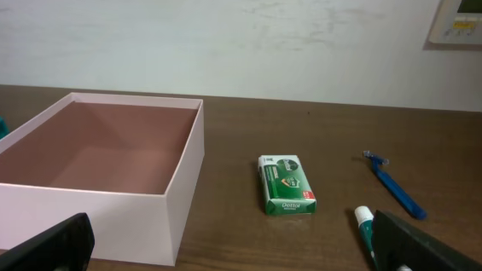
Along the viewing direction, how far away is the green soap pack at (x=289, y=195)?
Depth: 31.5cm.
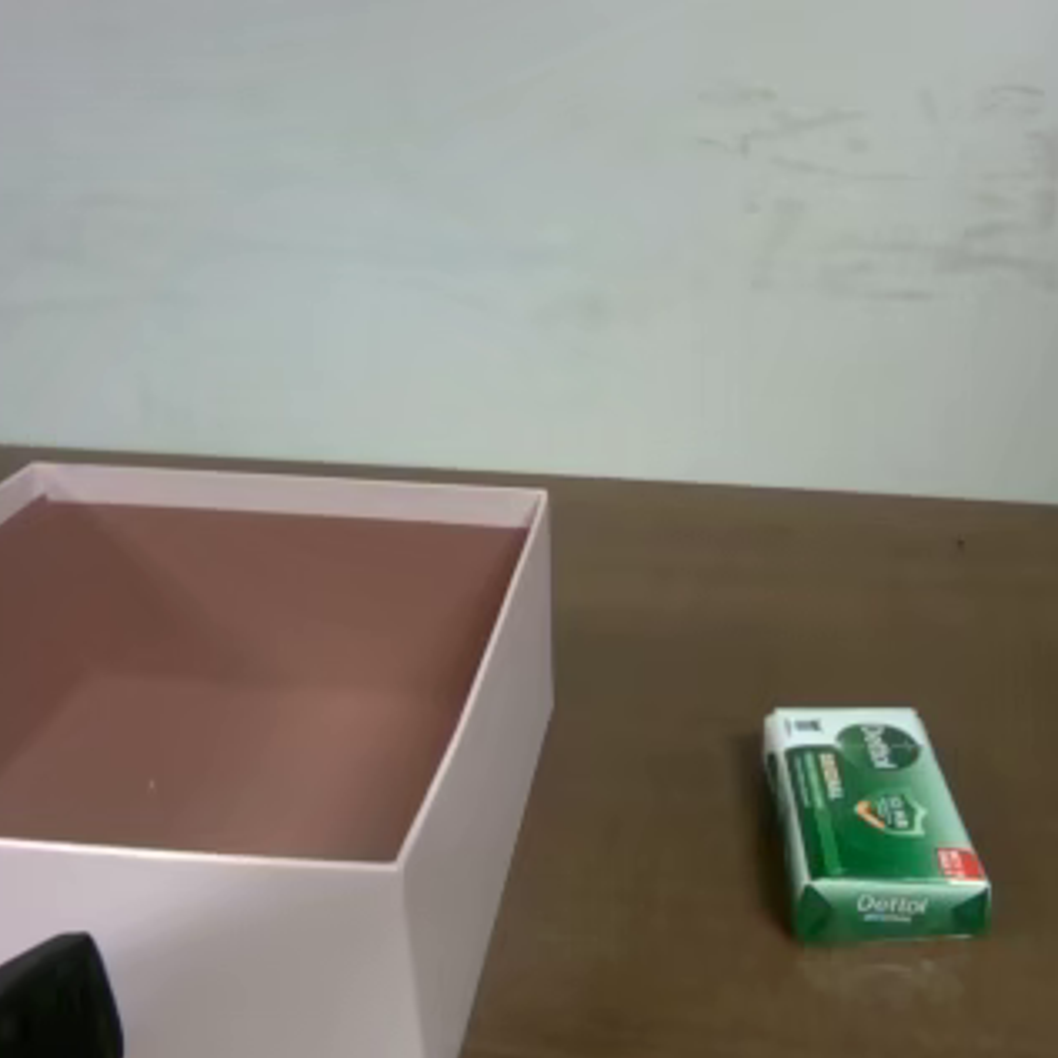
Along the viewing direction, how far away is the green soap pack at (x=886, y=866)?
Depth: 31.5cm.
